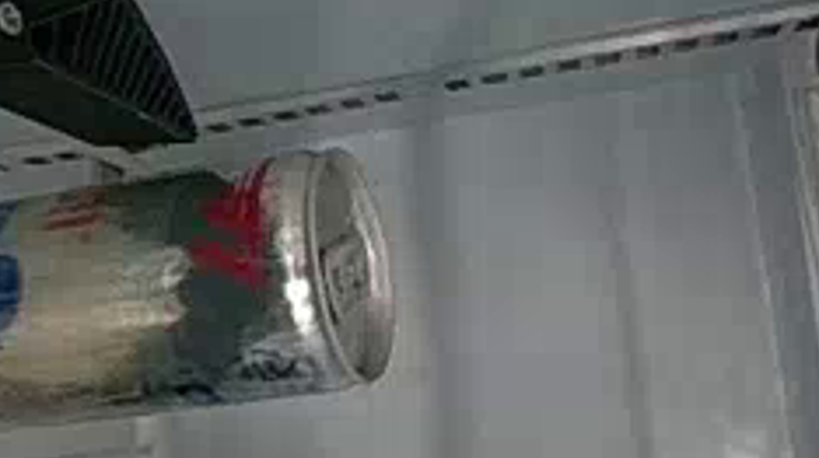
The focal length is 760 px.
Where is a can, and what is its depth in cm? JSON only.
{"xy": [180, 291], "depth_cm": 14.8}
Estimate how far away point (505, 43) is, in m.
0.27
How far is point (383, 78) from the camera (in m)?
0.28
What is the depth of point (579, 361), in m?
0.31
